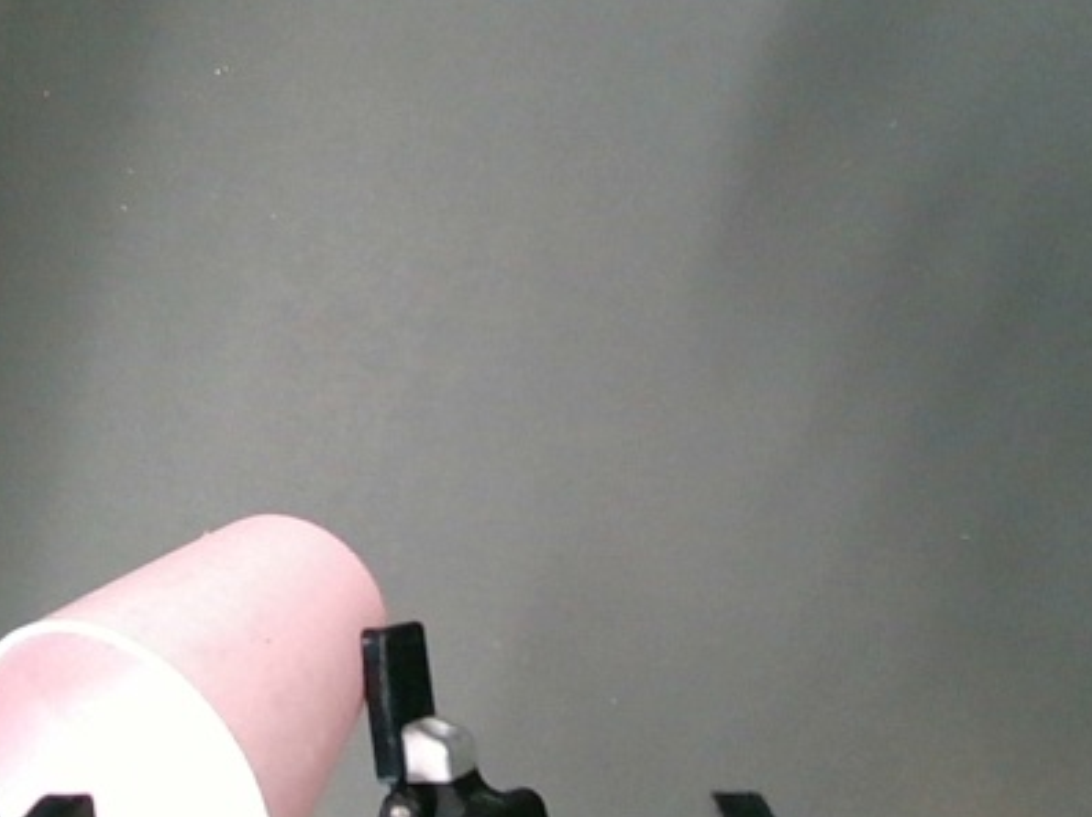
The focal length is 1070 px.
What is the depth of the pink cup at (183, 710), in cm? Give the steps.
Real span ≈ 7.6 cm
Endpoints: (21, 629), (326, 782)
Span in pixels = √((326 - 21)² + (782 - 629)²) = 341 px
Depth = focal length · real span / span in pixels = 1070 · 7.6 / 341 = 23.8 cm
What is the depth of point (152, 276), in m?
0.633
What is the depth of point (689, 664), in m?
0.667
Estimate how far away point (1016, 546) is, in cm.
59.5
